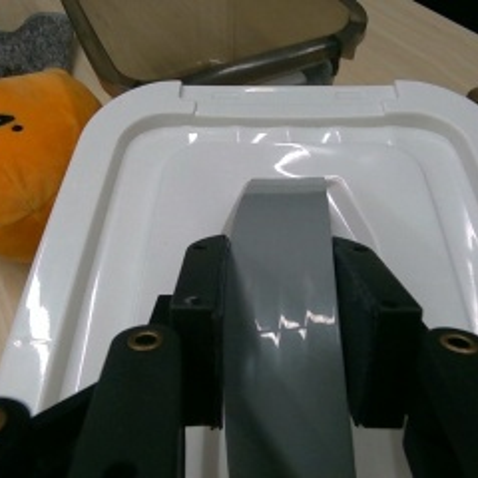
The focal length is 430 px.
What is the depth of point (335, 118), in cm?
18.0
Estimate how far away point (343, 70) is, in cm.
44.5
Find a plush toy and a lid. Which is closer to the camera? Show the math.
Plush toy: pixel (10, 130), depth ≈ 24.1 cm
Lid: pixel (210, 42), depth ≈ 44.6 cm
Depths: 24.1 < 44.6
Closer: plush toy
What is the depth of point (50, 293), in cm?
12.7
